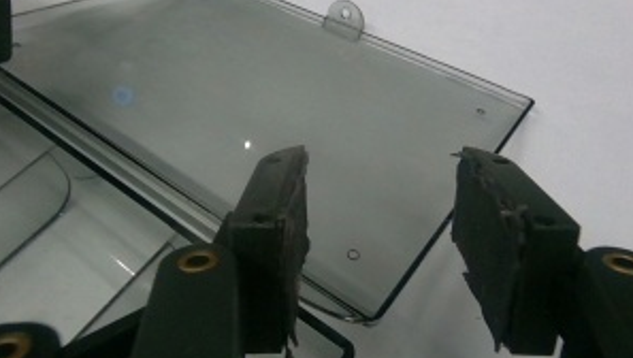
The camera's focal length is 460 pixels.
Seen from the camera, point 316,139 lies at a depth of 0.181 m.
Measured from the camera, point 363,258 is 0.151 m away.
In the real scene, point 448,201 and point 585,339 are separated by 0.102 m, point to point.
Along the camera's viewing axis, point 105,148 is 0.129 m out.
